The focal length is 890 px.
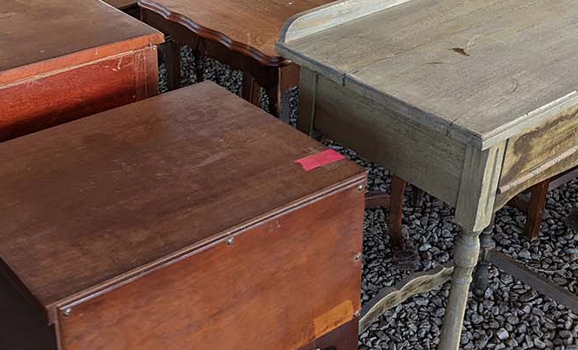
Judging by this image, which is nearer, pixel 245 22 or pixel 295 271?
pixel 295 271

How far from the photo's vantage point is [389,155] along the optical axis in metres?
1.50

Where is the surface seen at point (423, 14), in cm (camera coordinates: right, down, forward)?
(27, -32, 178)

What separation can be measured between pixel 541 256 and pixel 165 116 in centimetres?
157

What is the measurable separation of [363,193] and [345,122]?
0.78 feet

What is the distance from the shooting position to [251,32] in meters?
2.01

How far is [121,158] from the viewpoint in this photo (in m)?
1.37

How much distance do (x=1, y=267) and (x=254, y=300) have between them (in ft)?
1.19

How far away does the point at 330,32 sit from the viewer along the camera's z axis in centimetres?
167

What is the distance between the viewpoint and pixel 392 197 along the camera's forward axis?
8.53 feet

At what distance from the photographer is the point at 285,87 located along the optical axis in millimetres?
2005

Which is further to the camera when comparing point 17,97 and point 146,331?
point 17,97

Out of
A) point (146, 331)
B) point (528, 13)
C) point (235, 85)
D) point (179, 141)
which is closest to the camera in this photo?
point (146, 331)

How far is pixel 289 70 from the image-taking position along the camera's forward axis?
1991 mm

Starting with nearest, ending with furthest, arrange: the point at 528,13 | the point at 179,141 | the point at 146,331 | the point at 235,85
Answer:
the point at 146,331, the point at 179,141, the point at 528,13, the point at 235,85

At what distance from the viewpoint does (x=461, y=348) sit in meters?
2.32

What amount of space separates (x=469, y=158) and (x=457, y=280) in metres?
0.26

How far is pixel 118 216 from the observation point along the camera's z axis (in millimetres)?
1230

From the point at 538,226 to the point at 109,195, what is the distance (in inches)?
71.1

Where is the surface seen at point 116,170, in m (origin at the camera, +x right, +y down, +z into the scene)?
(-0.26, -0.01, 1.34)

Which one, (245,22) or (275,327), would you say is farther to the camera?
(245,22)

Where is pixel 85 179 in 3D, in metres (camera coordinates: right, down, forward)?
(-0.30, 0.01, 1.31)

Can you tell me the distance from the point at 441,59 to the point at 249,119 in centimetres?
36
